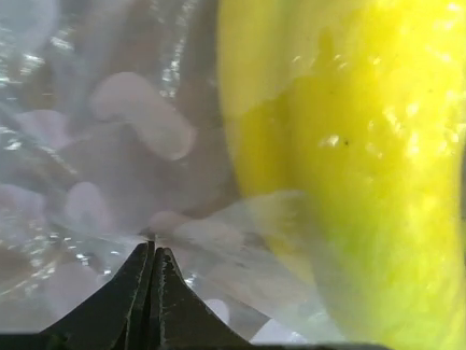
[request] How far must the fingertips go to be at the banana at x=347, y=72?
1: 1.8 inches 2: 3.3 inches
[reply] 2
